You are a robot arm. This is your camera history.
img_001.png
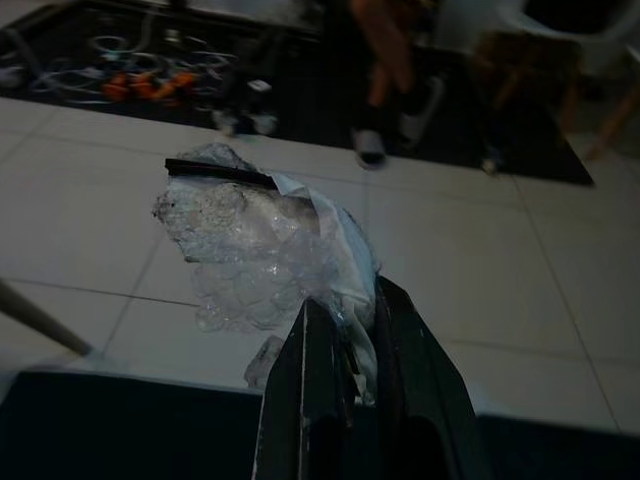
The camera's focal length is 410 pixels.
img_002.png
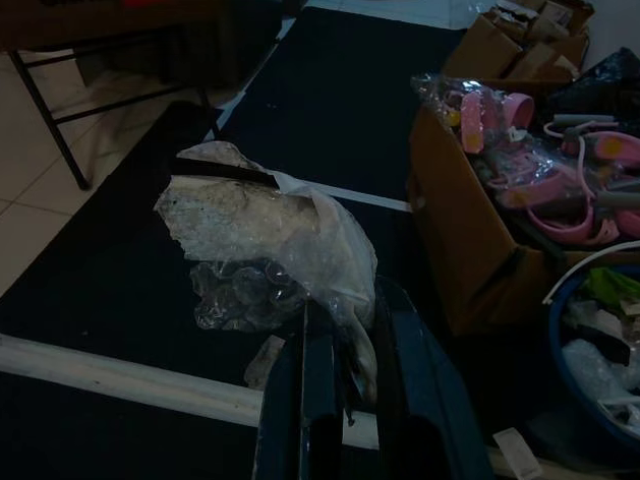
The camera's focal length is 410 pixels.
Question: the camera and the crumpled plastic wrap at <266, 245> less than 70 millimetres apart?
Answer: Nope

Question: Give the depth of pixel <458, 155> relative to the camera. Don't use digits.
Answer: Eight hundred sixteen millimetres

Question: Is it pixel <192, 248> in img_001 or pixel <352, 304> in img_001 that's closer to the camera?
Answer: Pixel <352, 304> in img_001

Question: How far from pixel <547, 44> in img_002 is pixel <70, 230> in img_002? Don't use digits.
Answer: One thousand four hundred thirty-three millimetres

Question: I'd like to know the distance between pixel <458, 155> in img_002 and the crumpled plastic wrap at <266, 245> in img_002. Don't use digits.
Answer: Seven hundred eighty-nine millimetres

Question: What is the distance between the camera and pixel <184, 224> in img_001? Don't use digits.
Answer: One hundred twenty-three millimetres

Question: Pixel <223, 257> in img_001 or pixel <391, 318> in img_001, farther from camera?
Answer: Pixel <223, 257> in img_001

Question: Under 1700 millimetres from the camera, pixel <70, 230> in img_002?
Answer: Yep

